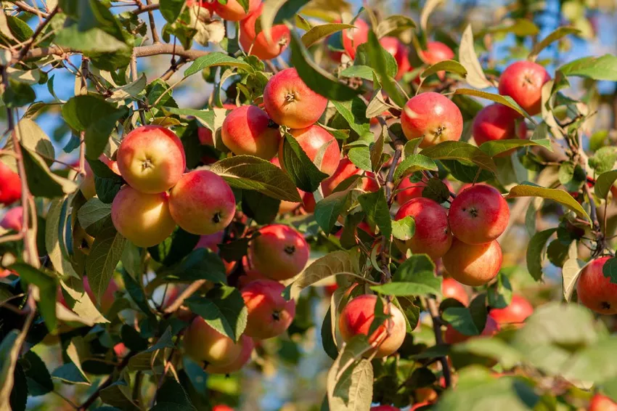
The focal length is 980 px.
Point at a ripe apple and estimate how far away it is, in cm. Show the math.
Position in the image: (151, 159)
Endpoints: (121, 142), (181, 176)
Size in the image = sqrt((181 - 121)^2 + (176 - 142)^2) = 69 px
True size ≈ 5.2 cm
Depth = focal length * true size / size in the image = 980 * 5.2 / 69 = 73.9 cm
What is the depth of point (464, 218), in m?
0.791
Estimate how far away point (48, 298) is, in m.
0.654
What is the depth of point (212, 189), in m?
0.753
